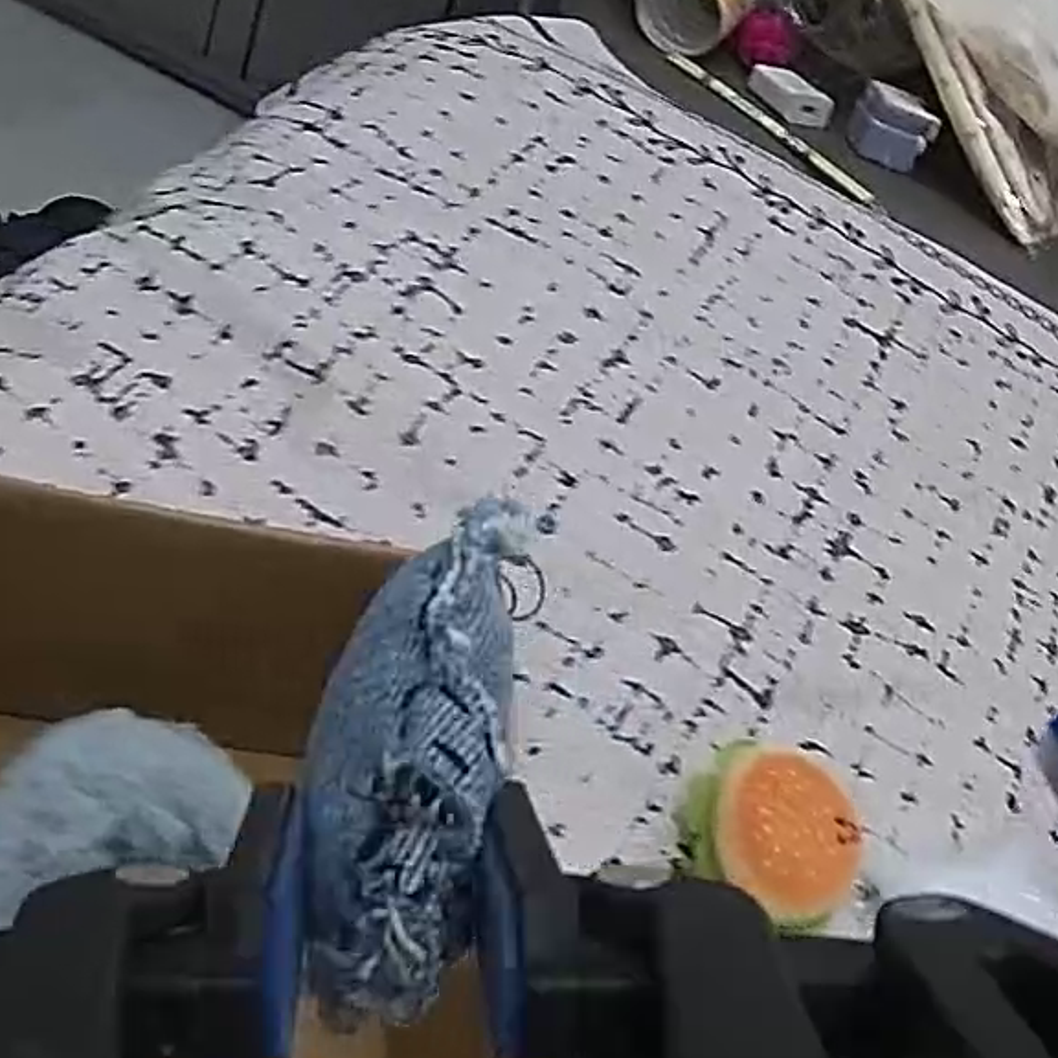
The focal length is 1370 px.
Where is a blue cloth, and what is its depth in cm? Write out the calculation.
Position in the image: (416, 757)
Edge pixels: (309, 739), (506, 776)
Apparent size = sqrt((506 - 309)**2 + (776 - 739)**2) = 200 px
True size ~ 2.1 cm
Depth = focal length * true size / apparent size = 1370 * 2.1 / 200 = 14.4 cm
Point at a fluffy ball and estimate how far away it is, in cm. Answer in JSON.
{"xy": [90, 809], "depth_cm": 29.2}
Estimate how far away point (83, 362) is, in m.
0.48
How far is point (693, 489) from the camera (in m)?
0.53
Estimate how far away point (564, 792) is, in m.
0.41
